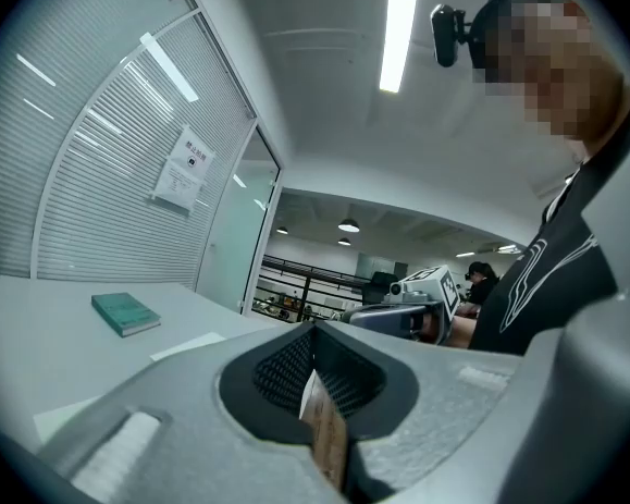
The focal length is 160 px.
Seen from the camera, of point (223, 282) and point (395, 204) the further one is point (395, 204).
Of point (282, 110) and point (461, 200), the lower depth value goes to point (282, 110).
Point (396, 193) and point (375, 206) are 0.4 m apart.
